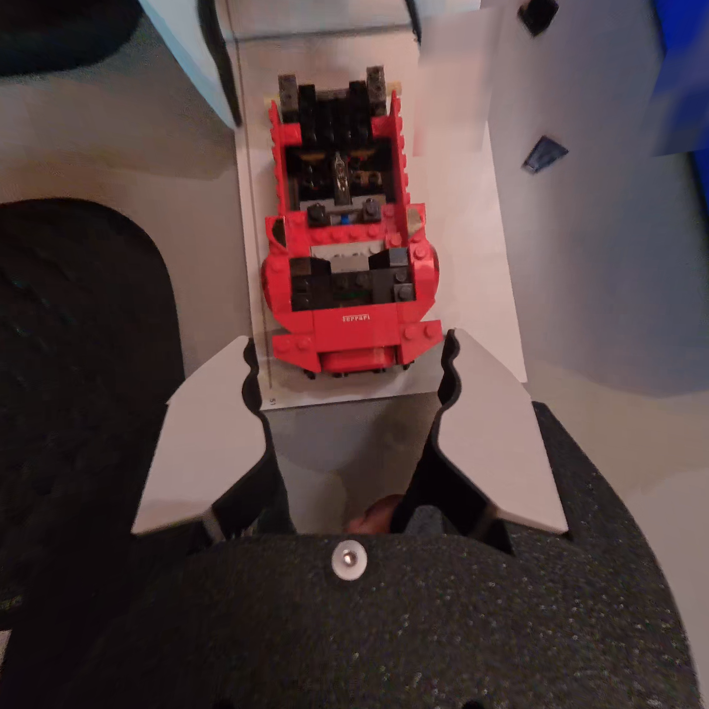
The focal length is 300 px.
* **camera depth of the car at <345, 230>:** 13.2 centimeters
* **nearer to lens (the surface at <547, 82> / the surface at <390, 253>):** the surface at <390, 253>
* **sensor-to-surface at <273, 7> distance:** 15.3 centimeters
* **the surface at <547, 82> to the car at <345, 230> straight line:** 13.6 centimeters
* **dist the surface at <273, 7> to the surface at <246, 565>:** 23.8 centimeters
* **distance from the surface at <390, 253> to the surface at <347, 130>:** 6.5 centimeters
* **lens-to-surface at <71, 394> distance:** 12.6 centimeters
